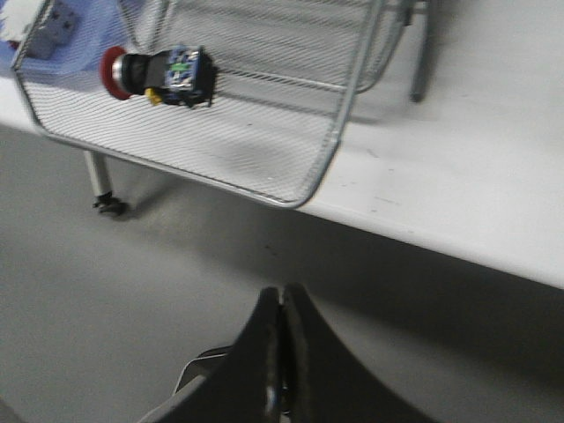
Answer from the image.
### The spot at column 233, row 19 is how far from the camera? Report lengths in cm. Digits only.
44.4

### The spot at column 81, row 20 is how far from the camera? Report lengths in cm. Digits only.
50.7

### The spot at column 539, row 223 is how far from the camera? Report lengths in cm. Digits only.
31.2

